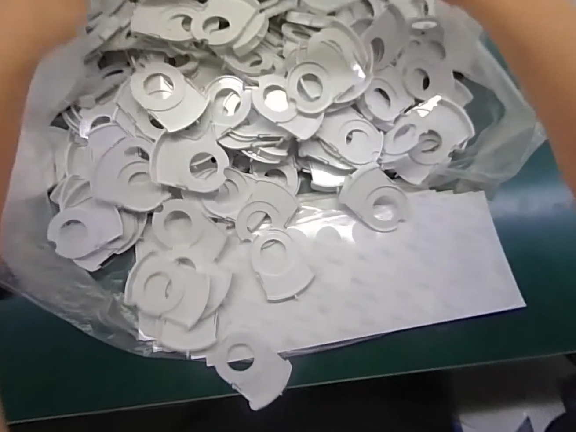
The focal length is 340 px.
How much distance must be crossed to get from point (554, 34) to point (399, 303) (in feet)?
0.884

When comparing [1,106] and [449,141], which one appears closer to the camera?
[1,106]

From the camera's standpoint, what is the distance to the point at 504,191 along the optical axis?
1.410 feet

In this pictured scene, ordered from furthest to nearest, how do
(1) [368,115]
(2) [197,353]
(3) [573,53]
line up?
(1) [368,115]
(2) [197,353]
(3) [573,53]

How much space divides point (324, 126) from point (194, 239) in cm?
19.5

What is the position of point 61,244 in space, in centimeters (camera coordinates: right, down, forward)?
(-25.1, 3.2, 37.9)

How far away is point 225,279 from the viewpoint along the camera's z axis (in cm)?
36.4

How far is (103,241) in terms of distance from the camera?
0.385 metres

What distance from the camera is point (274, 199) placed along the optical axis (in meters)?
0.394

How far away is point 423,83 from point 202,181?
30.4 centimetres

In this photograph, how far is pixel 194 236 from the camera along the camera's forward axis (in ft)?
1.253

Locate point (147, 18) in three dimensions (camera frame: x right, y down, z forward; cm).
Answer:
(-15.4, -21.7, 37.6)

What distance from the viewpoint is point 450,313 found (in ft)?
1.197

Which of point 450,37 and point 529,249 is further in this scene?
point 450,37

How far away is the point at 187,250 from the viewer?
380 mm

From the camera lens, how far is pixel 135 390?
0.434 meters

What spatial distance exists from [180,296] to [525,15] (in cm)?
38.6

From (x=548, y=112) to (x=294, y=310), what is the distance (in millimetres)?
290

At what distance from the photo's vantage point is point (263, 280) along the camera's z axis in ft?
1.240

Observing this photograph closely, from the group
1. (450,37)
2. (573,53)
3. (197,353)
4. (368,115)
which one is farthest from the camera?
(450,37)

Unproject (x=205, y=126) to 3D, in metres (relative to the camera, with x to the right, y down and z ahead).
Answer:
(-0.089, -0.097, 0.370)

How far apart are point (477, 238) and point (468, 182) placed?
0.073m
